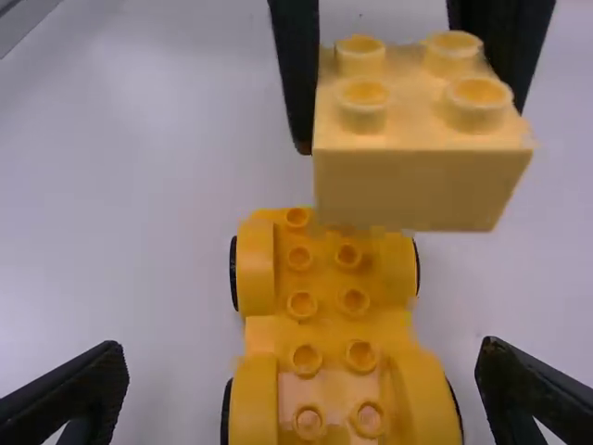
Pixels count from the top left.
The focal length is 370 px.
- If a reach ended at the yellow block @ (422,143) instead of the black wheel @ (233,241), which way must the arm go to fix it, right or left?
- left
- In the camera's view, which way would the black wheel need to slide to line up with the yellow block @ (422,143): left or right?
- right
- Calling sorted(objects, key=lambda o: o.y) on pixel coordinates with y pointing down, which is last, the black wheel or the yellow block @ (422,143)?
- the black wheel
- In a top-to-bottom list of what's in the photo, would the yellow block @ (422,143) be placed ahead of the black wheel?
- yes
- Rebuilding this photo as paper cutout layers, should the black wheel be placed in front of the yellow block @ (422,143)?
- no
